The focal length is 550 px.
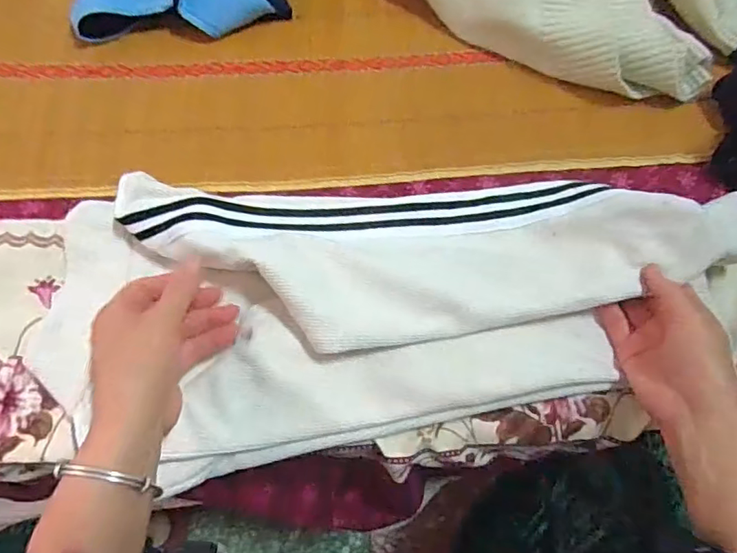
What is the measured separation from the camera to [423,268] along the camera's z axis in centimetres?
46.4

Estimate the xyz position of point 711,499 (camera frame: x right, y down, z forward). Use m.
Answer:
(0.232, 0.151, 0.360)

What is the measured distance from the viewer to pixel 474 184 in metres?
0.510

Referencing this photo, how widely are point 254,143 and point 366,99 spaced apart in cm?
12.2

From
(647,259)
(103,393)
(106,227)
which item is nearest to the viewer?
(103,393)

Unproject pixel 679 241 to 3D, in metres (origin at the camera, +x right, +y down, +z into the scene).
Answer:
(0.256, -0.029, 0.438)

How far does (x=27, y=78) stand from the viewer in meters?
0.571

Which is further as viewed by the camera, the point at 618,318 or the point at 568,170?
the point at 568,170

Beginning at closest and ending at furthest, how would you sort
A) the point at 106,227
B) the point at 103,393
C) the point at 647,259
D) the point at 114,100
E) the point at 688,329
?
the point at 103,393 < the point at 688,329 < the point at 647,259 < the point at 106,227 < the point at 114,100

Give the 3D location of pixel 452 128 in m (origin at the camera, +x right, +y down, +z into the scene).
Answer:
(0.085, -0.148, 0.547)

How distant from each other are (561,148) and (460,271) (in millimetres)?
177

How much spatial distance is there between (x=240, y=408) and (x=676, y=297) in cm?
35.2

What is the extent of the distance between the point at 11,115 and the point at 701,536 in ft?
2.267

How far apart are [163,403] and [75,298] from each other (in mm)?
168

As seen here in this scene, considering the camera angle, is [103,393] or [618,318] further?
[618,318]

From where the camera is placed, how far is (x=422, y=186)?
51.0 cm

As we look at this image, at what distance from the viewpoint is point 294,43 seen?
599 millimetres

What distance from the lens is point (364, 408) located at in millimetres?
436

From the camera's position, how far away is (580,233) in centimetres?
46.2

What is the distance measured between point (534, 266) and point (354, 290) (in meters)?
0.155

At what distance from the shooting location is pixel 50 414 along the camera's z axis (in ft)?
1.502

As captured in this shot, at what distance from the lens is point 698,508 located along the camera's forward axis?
0.366 metres
